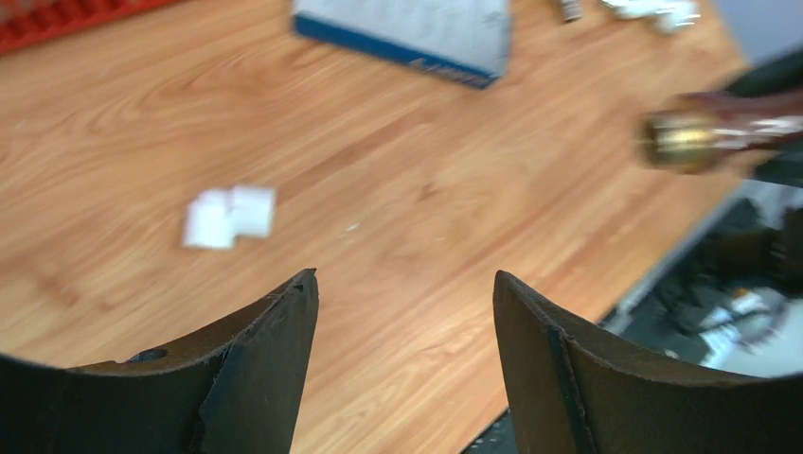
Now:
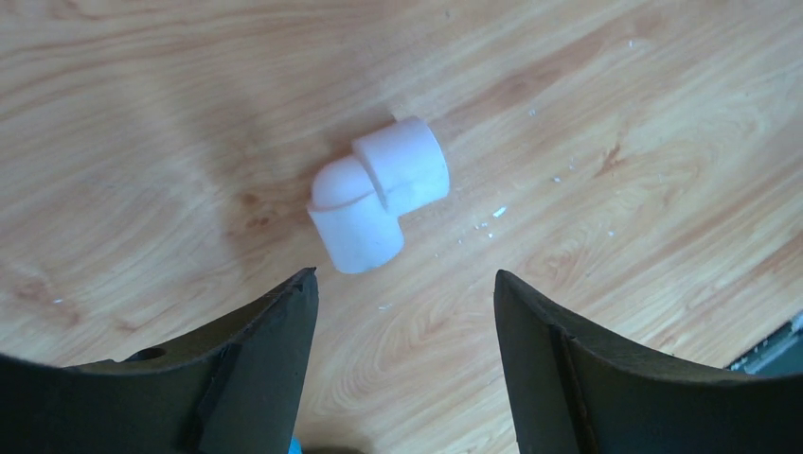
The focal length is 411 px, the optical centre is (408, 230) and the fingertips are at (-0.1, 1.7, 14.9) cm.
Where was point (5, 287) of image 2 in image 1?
[35, 279]
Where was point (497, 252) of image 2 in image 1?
[357, 253]
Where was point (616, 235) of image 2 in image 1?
[445, 239]
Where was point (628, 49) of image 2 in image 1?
[420, 129]
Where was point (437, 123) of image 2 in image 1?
[304, 175]
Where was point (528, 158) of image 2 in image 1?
[367, 192]
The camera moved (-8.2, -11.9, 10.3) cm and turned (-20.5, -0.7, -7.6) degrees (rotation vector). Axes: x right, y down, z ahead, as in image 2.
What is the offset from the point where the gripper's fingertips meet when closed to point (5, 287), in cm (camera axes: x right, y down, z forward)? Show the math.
Match in image 1: (35, 279)
Lens distortion: small
Without the rotation = (35, 279) rotated by (20.5, 0.7, 7.6) degrees = (35, 78)
Parallax in y = 78 - 287 = -209 px
Pixels from centre = 78 - 230 = -152 px
Depth = (focal length * move down - pixels from centre * move ahead) / parallax = (411 * (-11.9) - (-152) * 10.3) / (-209) = (-4890.9 - (-1565.6)) / (-209) = -3325.3 / (-209) = 15.9 cm
Right of the camera ~ -15.8 cm
Down from the camera ~ 2.2 cm
Offset = (right, down, depth) - fingertips = (-15.8, 2.2, 15.9) - (-0.1, 1.7, 14.9) = (-15.7, 0.5, 1.0) cm
Would the fingertips close on that exact spot? no
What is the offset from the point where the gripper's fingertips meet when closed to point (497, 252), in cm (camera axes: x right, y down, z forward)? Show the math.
Match in image 1: (357, 253)
Lens distortion: small
Without the rotation = (357, 253) rotated by (20.5, 0.7, 7.6) degrees = (367, 95)
Parallax in y = 95 - 252 = -157 px
Pixels from centre = 95 - 230 = -135 px
Depth = (focal length * move down - pixels from centre * move ahead) / parallax = (411 * (-11.9) - (-135) * 10.3) / (-157) = (-4890.9 - (-1390.5)) / (-157) = -3500.4 / (-157) = 22.3 cm
Right of the camera = (x - centre x) * depth / focal length = (497 - 408) * 22.3 / 411 = 4.8 cm
Down from the camera = (y - centre y) * depth / focal length = (252 - 230) * 22.3 / 411 = 1.2 cm
Offset = (right, down, depth) - fingertips = (4.8, 1.2, 22.3) - (-0.1, 1.7, 14.9) = (4.9, -0.5, 7.4) cm
Would the fingertips close on that exact spot? no
